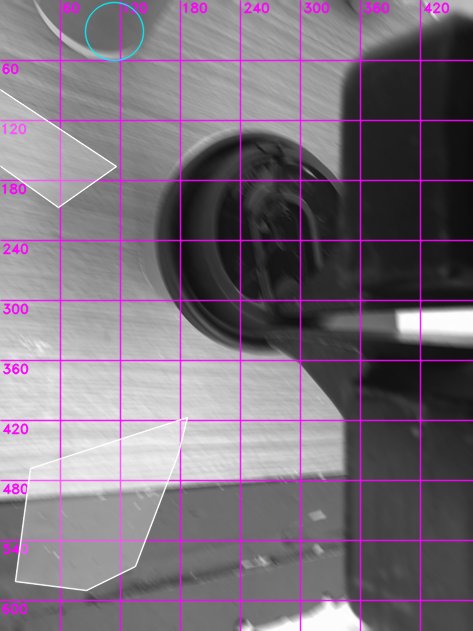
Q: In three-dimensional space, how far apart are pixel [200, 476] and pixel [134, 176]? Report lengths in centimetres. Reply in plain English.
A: The segment joining pixel [200, 476] and pixel [134, 176] has a length of 19.4 centimeters.
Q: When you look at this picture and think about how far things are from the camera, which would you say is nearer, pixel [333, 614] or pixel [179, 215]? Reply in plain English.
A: Between pixel [333, 614] and pixel [179, 215], the one more in the foreground is pixel [179, 215].
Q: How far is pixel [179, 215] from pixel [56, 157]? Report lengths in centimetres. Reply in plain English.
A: Measured point to point, pixel [179, 215] and pixel [56, 157] are 11.7 centimeters apart.
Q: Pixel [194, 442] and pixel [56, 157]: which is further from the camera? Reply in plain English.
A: Comparing pixel [194, 442] with pixel [56, 157], the object at greater depth is pixel [194, 442].
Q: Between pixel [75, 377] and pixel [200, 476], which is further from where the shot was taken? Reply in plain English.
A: Of pixel [200, 476] and pixel [75, 377], the more remote from the camera is pixel [200, 476].
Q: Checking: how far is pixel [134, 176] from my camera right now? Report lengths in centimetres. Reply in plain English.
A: Pixel [134, 176] sits 22.9 centimeters from the camera.
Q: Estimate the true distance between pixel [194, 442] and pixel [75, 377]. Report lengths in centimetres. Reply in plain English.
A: Taking depth into account, pixel [194, 442] and pixel [75, 377] are 8.7 centimeters apart.
